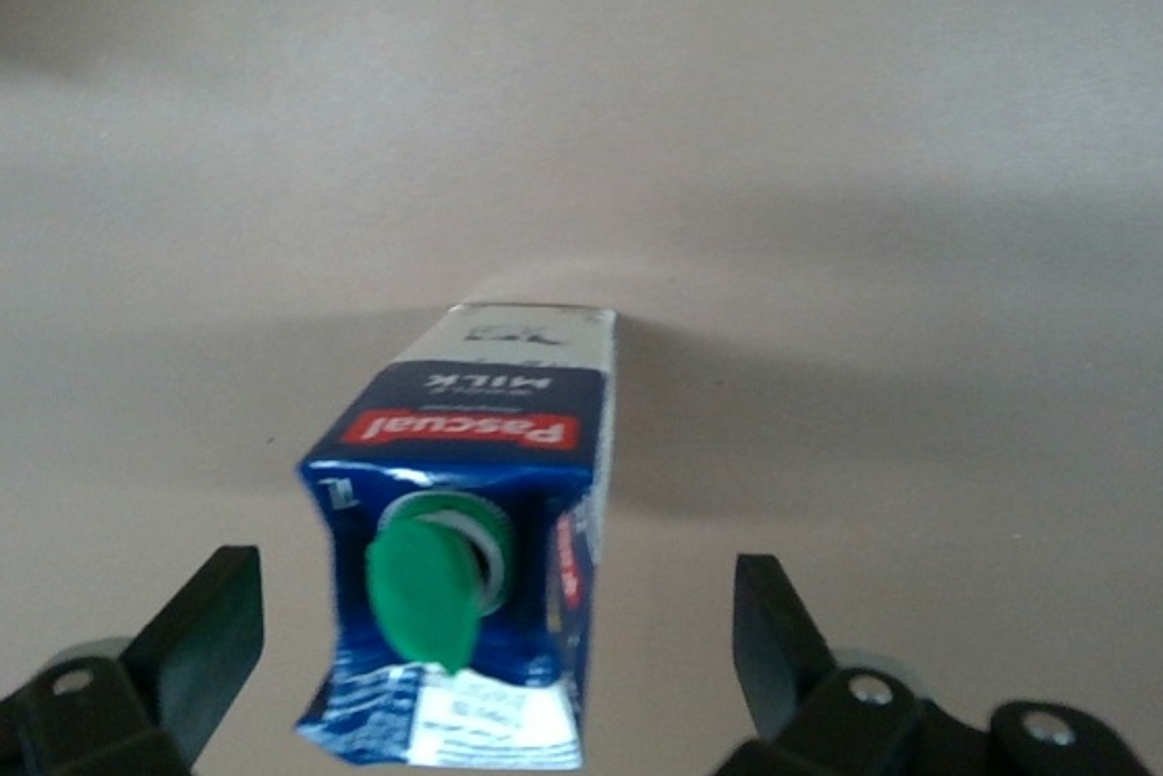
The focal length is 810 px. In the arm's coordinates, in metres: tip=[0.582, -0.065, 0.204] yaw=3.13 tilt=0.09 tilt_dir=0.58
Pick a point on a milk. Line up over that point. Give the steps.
Milk: at (471, 544)
Where the gripper would land: (507, 567)
Offset right in the image: about -0.008 m
Offset up in the image: about 0.006 m
Image right, in the arm's axes = (cos(yaw), sin(yaw)) = (cos(3.13), sin(3.13)) = (-1.000, 0.012)
Image up, in the arm's axes = (-sin(yaw), cos(yaw)) = (-0.012, -1.000)
Move = offset right * image right + offset up * image up = -0.008 * (-1.000, 0.012) + 0.006 * (-0.012, -1.000) = (0.008, -0.006) m
New position = tip + move = (0.582, -0.065) + (0.008, -0.006) = (0.590, -0.071) m
Distance to move = sqrt(0.008^2 + (-0.006)^2) = 0.010 m
Lined up to begin with (within 0.02 m)? 0.010 < 0.02, so yes
